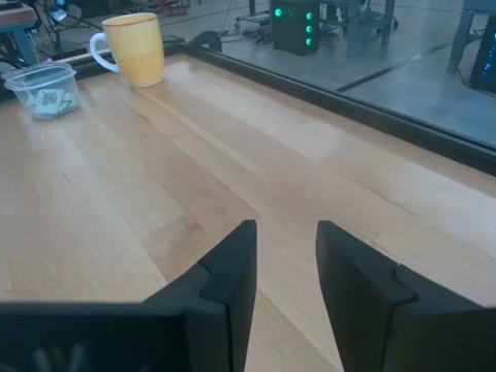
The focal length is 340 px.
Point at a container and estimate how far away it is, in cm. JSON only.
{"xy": [42, 83], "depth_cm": 46.6}
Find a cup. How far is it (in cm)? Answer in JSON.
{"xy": [132, 34], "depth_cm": 51.3}
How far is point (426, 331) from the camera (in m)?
0.051
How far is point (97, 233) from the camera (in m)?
0.294
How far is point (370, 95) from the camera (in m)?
2.592
